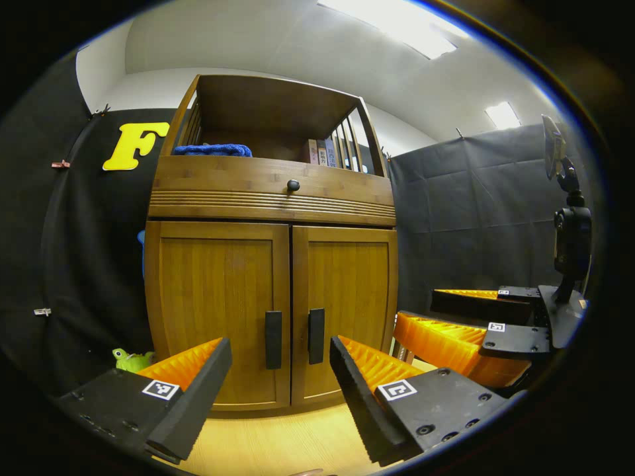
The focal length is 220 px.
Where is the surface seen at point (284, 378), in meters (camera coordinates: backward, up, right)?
(-0.361, -0.346, -0.055)

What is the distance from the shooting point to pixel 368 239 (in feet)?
1.584

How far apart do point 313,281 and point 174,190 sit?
34.4 cm

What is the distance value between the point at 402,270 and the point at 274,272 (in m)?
1.124

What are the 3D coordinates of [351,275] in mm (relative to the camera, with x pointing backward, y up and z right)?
(-456, -92, 77)

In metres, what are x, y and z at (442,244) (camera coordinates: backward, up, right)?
(-1.117, -0.044, 0.757)

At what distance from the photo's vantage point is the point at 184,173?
34.1 centimetres

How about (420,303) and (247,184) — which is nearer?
(247,184)

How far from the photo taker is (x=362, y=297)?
0.462 meters

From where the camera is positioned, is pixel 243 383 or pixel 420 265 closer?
pixel 243 383

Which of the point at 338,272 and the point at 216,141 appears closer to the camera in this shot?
the point at 338,272

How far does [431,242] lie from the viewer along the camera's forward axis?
1.172 m

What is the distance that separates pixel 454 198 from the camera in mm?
1065

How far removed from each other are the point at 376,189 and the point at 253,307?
1.392 ft

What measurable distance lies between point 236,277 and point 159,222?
0.615 ft

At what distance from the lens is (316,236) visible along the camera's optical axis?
427 mm

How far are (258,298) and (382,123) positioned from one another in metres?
2.434

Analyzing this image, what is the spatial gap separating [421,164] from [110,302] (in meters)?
1.899

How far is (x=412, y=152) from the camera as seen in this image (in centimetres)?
130.1

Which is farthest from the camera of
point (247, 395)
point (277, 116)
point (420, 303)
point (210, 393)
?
point (420, 303)

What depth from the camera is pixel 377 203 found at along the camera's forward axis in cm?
50.8

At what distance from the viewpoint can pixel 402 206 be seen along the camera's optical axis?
135.1 centimetres

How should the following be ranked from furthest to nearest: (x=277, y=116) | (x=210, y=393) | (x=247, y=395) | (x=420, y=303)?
1. (x=420, y=303)
2. (x=277, y=116)
3. (x=247, y=395)
4. (x=210, y=393)
